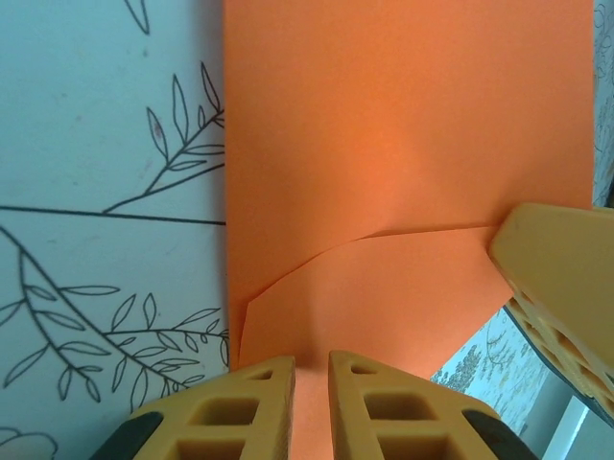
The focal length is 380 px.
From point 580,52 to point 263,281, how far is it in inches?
4.31

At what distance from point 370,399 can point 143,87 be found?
0.065m

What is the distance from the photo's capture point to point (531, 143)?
10.3 cm

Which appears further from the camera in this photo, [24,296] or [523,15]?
[523,15]

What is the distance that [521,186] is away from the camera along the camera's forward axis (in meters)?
0.104

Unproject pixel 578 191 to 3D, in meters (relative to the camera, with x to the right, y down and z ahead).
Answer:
(0.083, -0.012, 0.113)

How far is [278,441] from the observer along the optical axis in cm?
6.3

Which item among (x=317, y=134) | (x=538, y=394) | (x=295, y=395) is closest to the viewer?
(x=317, y=134)

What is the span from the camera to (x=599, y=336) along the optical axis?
74 millimetres

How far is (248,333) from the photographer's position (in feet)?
0.259

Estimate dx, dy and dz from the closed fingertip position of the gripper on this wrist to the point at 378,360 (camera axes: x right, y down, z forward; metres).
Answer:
(0.018, 0.000, 0.007)

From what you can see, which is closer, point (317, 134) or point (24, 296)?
point (24, 296)

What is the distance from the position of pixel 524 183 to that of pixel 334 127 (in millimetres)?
64

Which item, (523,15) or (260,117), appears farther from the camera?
(523,15)

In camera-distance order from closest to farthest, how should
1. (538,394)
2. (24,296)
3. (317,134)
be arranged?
(24,296)
(317,134)
(538,394)

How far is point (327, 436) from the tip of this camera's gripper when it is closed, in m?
0.023

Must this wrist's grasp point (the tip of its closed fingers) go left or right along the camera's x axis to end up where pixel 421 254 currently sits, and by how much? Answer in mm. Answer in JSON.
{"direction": "right", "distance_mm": 28}

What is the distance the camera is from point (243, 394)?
2.80 inches

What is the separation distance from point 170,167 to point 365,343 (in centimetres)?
6.6

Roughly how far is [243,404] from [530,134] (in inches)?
3.90

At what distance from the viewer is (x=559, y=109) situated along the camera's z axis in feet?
0.347

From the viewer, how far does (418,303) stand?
10.0 centimetres

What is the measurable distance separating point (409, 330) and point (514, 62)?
7.4 cm

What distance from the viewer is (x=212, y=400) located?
71 millimetres

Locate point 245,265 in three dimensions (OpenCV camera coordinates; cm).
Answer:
(-1.1, 0.7, 7.2)

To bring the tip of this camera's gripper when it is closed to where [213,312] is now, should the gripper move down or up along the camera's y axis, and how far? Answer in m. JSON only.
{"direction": "up", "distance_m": 0.019}

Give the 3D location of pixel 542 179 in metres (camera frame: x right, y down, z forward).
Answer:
(0.068, -0.014, 0.107)
